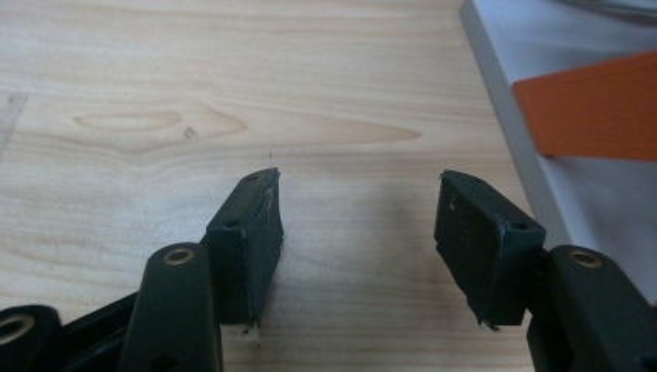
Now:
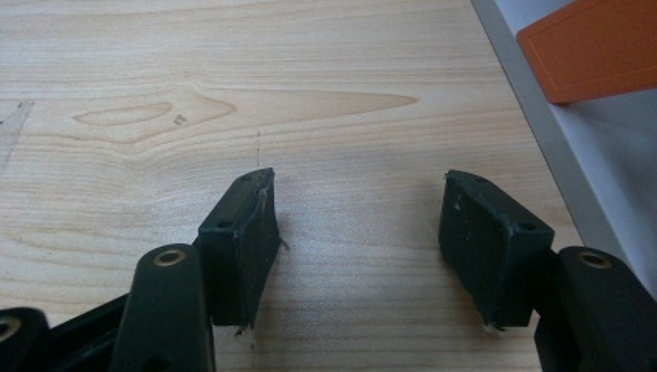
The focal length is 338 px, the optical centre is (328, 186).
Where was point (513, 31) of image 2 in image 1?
[509, 80]
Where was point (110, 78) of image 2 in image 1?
[114, 79]
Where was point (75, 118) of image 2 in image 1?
[75, 120]
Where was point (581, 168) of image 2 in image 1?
[562, 216]
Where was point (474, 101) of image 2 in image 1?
[471, 141]
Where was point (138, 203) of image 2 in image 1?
[146, 219]
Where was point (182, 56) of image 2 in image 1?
[191, 64]
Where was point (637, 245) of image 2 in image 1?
hidden
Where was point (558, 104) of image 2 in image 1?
[546, 155]
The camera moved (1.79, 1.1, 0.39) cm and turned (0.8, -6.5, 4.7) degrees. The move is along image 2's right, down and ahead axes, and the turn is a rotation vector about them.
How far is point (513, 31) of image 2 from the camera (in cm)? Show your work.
Match in image 1: (509, 80)
Lens distortion: small
Corrected for the turn = (509, 80) rotated by (-0.8, 6.5, -4.7) degrees = (551, 61)
Disparity in x = 551 - 513 = 38 px
Pixels from centre = 551 - 328 = 223 px
Depth = (focal length * move right - pixels from centre * move ahead) / disparity = (338 * 1.79 - 223 * 0.39) / 38 = (605.02 - 86.97) / 38 = 518.05 / 38 = 13.6 cm
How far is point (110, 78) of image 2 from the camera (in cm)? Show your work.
Match in image 1: (114, 79)
Lens distortion: small
Corrected for the turn = (114, 79) rotated by (-0.8, 6.5, -4.7) degrees = (158, 106)
Disparity in x = 158 - 110 = 48 px
Pixels from centre = 158 - 328 = -170 px
Depth = (focal length * move right - pixels from centre * move ahead) / disparity = (338 * 1.79 - (-170) * 0.39) / 48 = (605.02 - (-66.3)) / 48 = 671.32 / 48 = 14.0 cm
